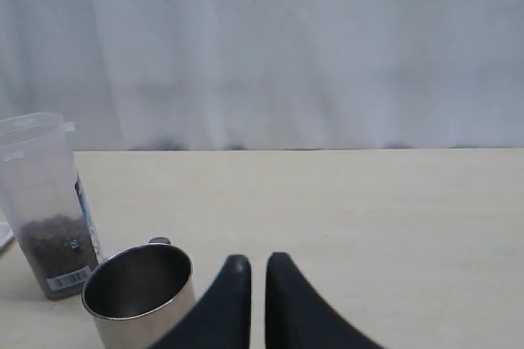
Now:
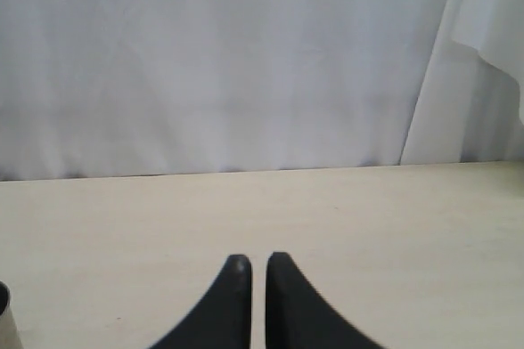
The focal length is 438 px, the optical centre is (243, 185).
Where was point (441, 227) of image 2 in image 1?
out of view
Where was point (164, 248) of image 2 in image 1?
[324, 229]
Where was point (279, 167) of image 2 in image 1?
[452, 146]
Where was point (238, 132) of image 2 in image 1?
[407, 105]
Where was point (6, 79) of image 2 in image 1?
[180, 54]
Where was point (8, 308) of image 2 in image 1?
[190, 278]
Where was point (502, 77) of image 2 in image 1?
out of view
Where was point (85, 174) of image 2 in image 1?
[245, 147]
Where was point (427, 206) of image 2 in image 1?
out of view
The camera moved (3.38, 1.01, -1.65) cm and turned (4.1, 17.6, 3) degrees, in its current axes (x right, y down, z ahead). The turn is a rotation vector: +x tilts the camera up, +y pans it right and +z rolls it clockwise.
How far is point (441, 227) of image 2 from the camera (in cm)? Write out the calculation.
Same point in image 1: out of view, so can't triangulate
Estimated depth ≈ 56.4 cm
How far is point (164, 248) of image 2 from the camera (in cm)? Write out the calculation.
Same point in image 1: (324, 229)
Lens distortion: small
With the camera's turn undone = (324, 229) rotated by (-4.1, -17.6, -3) degrees = (191, 260)
Shift in x = 191 − 164 = 27 px
Pixels from centre = 191 − 243 = -52 px
Depth = (focal length × move right − pixels from centre × move ahead) ÷ shift = (438 × 3.38 − (-52) × (-1.65)) ÷ 27 = (1480.44 − 85.8) ÷ 27 = 1394.64 ÷ 27 = 51.7 cm
